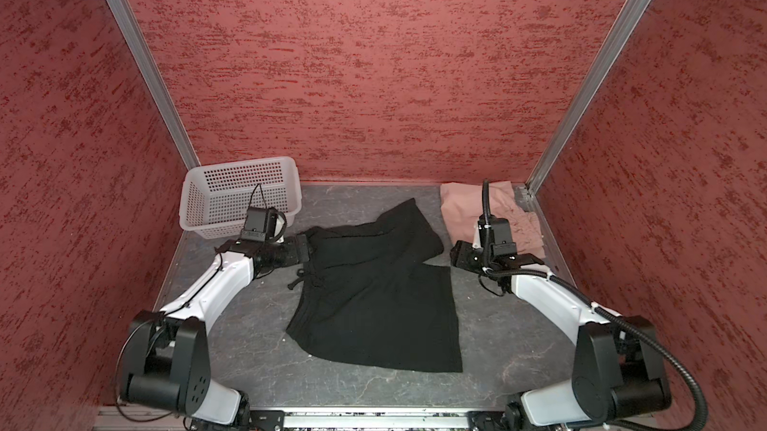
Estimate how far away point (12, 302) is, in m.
0.573
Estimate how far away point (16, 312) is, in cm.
58.0
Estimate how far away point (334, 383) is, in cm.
81.9
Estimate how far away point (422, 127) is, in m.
1.079
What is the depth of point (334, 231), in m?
1.087
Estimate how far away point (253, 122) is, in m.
1.072
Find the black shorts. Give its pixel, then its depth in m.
(375, 291), 0.952 m
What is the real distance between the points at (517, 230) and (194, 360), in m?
0.952
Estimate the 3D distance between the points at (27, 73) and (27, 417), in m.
0.595
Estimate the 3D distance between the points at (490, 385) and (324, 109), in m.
0.853
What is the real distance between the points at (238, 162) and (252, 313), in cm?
51.7
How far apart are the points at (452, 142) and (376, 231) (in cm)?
38.6
